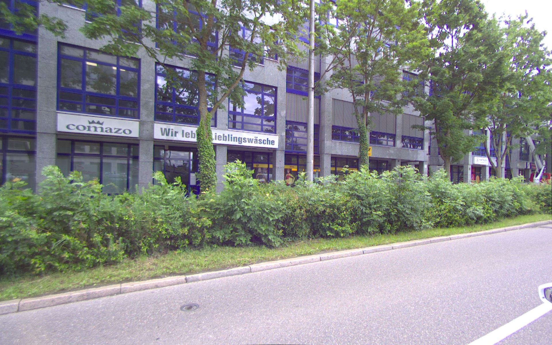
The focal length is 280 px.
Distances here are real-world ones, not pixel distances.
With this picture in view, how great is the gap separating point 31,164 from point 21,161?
372 millimetres

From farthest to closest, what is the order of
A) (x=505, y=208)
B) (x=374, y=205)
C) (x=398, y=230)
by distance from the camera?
(x=505, y=208), (x=398, y=230), (x=374, y=205)

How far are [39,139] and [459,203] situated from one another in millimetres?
15970

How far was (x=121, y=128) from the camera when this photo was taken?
1281 cm

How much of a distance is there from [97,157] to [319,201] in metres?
13.4

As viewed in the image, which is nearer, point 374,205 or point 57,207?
point 57,207

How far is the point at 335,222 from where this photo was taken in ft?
23.5

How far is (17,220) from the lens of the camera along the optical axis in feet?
12.4

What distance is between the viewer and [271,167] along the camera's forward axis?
17485mm

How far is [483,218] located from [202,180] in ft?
34.6

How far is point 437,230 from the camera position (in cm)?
800

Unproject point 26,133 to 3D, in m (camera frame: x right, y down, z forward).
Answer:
(-11.81, -1.84, 13.27)

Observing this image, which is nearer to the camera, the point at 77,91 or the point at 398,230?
the point at 398,230

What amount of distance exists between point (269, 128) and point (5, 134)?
1265cm

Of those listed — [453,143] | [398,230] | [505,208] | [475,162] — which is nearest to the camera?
[398,230]

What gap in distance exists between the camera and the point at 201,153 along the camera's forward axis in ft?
34.9

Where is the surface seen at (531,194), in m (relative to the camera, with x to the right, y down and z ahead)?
(11.87, 0.88, 13.25)

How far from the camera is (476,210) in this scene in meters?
9.23

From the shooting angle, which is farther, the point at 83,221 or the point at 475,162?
the point at 475,162

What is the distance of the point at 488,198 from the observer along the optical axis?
33.9ft

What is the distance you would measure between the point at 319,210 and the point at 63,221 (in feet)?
15.9

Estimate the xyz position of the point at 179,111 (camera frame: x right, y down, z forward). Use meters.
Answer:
(-5.04, -3.08, 14.43)

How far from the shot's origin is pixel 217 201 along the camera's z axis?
18.4ft
